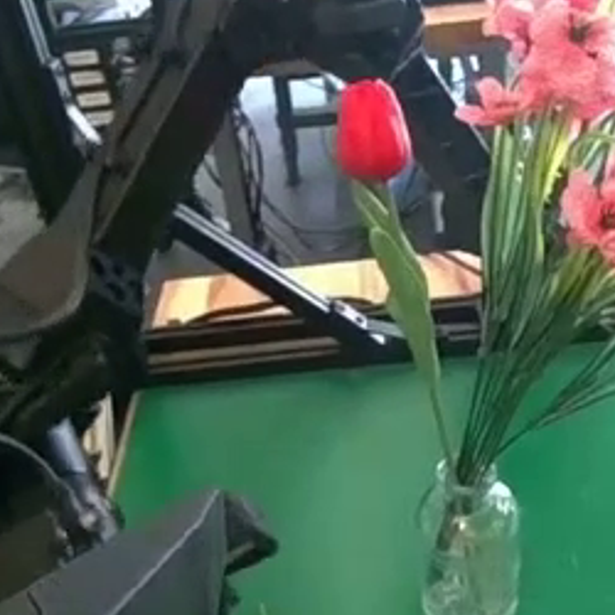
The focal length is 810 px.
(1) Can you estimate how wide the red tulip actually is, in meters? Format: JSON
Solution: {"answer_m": 0.033}
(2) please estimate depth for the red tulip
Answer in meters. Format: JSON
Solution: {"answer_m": 0.373}
